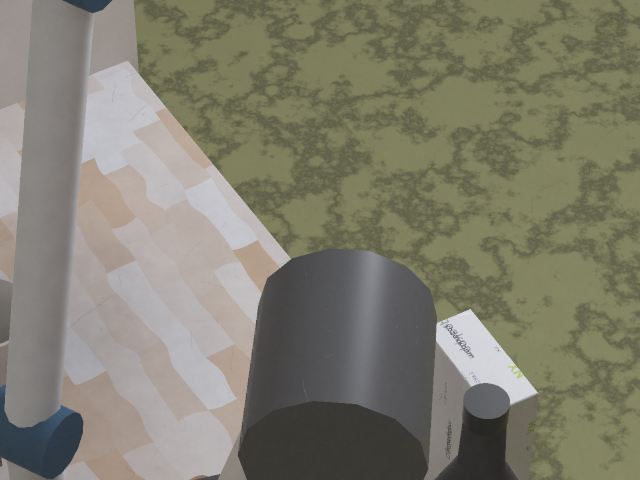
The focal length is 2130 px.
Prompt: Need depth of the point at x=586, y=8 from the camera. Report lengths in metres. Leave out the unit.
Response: 3.48

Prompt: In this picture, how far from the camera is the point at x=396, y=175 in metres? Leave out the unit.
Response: 3.20

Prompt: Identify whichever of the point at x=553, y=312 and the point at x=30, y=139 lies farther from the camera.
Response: point at x=553, y=312

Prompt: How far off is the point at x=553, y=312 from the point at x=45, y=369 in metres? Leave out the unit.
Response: 1.61

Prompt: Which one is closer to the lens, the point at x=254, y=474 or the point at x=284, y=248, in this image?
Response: point at x=254, y=474

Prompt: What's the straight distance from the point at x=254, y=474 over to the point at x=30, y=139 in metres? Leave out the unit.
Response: 0.33

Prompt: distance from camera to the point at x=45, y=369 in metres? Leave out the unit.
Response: 1.48

